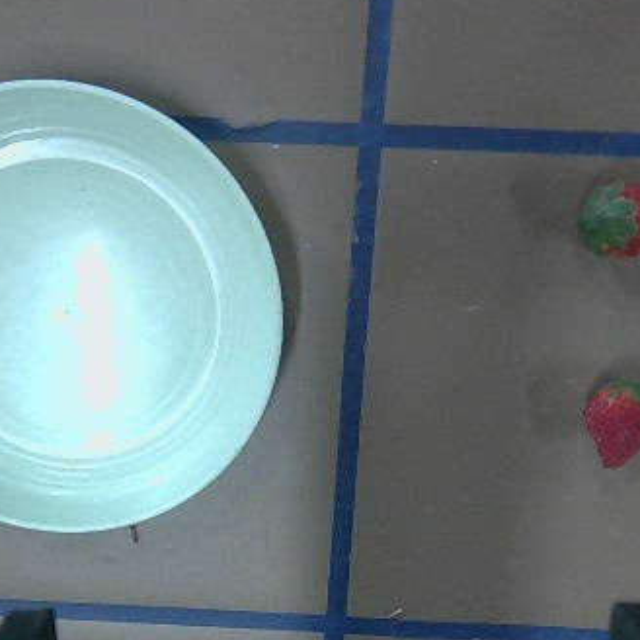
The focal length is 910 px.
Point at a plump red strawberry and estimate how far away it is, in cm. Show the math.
Location: (621, 217)
Edges: (607, 256), (631, 184)
Size in the image = sqrt((631 - 607)^2 + (256 - 184)^2) = 76 px
Real size ≈ 3.0 cm
Depth = focal length * real size / size in the image = 910 * 3.0 / 76 = 35.9 cm
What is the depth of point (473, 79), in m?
0.384
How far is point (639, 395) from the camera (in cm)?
39.7
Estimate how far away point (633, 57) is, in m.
0.379
